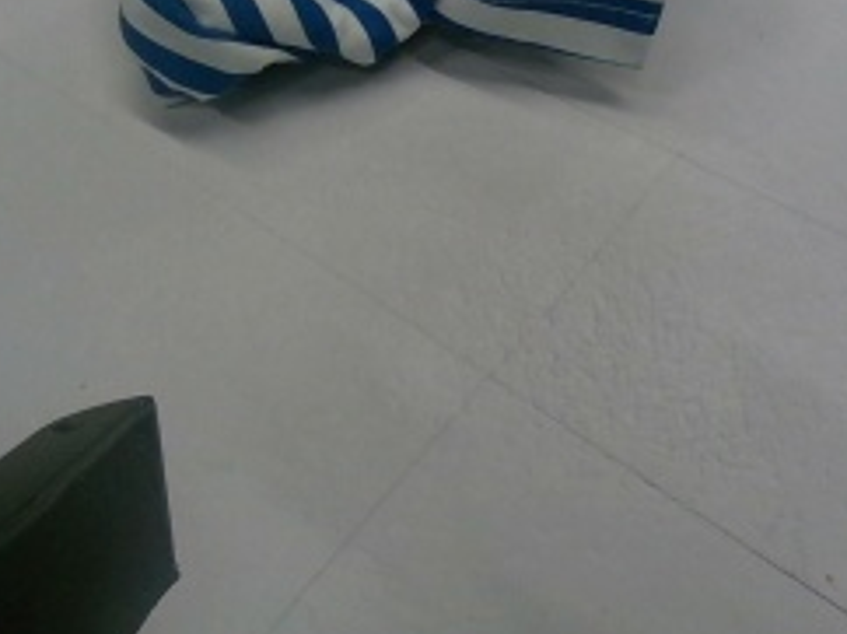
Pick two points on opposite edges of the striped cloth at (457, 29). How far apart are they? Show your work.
True size ~ 15.9 cm
Edges: (124, 29), (652, 29)
Size in pixels = 652 - 124 = 528 px
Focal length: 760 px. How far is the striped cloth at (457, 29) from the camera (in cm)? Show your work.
Depth = focal length * true size / size in pixels = 760 * 15.9 / 528 = 22.9 cm
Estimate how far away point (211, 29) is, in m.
0.220
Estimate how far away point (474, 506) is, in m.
0.182
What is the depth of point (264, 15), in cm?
22.3
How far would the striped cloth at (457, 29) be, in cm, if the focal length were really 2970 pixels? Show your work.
Depth = focal length * true size / size in pixels = 2970 * 15.9 / 528 = 89.4 cm
